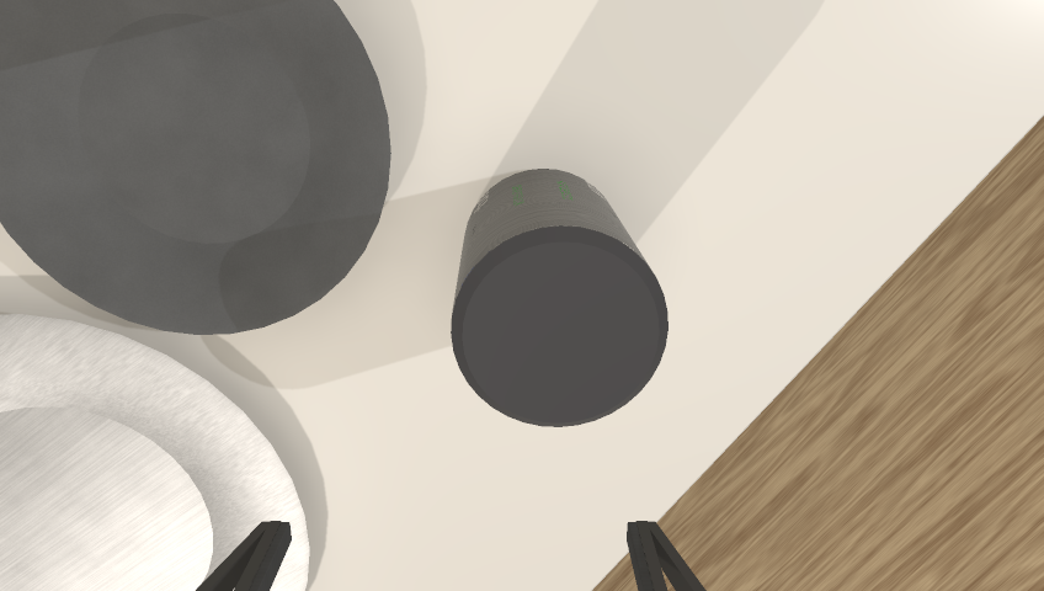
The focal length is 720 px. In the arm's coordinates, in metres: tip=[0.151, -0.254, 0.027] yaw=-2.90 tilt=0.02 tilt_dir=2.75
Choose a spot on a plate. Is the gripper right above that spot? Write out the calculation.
Plate: at (190, 154)
Where the gripper would land: (474, 336)
Offset right in the image ≈ -0.129 m
Offset up in the image ≈ 0.042 m
Image right, in the arm's axes = (cos(yaw), sin(yaw)) = (cos(-2.90), sin(-2.90)) = (-0.971, -0.239)
Image up, in the arm's axes = (-sin(yaw), cos(yaw)) = (0.239, -0.971)
Move = offset right · image right + offset up · image up = -0.129 · (-0.971, -0.239) + 0.042 · (0.239, -0.971) = (0.135, -0.010) m
New position = tip + move = (0.151, -0.254) + (0.135, -0.010) = (0.286, -0.264) m
Distance to move = √(0.135² + (-0.010)²) = 0.135 m
Lined up (within 0.02 m)? 0.135 ≥ 0.02, so no
